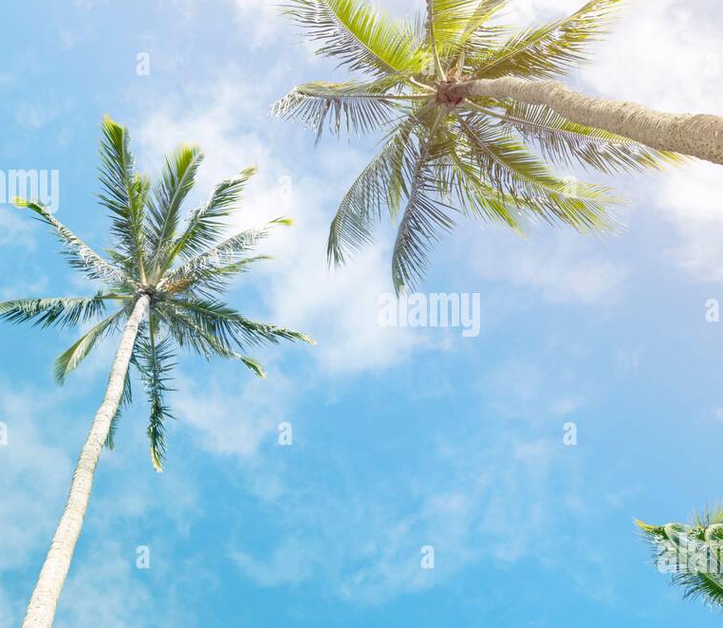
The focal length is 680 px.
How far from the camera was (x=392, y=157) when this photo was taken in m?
11.6

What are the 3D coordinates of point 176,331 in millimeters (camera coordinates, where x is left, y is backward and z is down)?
(4008, -15361, 413)

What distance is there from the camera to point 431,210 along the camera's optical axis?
11.8 metres

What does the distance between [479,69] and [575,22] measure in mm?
1579

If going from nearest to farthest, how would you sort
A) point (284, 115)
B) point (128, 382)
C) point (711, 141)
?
point (711, 141) → point (284, 115) → point (128, 382)

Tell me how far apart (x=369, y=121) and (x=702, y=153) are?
22.6 feet

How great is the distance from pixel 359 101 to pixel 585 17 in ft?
12.0

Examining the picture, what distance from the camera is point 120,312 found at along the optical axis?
15.2m

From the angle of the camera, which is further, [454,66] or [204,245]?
[204,245]

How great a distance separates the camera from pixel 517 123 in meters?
10.2

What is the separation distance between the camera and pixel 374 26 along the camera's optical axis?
10040 millimetres

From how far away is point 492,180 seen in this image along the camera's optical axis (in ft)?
36.8

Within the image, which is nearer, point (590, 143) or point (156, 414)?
point (590, 143)

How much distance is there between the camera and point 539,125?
977 cm

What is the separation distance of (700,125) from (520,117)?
4792 mm

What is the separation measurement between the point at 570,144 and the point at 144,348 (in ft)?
32.2

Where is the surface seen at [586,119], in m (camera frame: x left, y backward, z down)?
(-2.44, -7.25, -2.10)

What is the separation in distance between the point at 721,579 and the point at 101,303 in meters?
15.0

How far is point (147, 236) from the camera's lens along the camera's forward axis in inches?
575

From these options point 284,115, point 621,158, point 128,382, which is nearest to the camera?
point 621,158

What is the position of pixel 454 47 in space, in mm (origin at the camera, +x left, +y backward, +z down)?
(-1401, -10247, -3946)

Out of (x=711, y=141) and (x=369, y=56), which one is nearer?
(x=711, y=141)

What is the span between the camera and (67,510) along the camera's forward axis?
9.78m
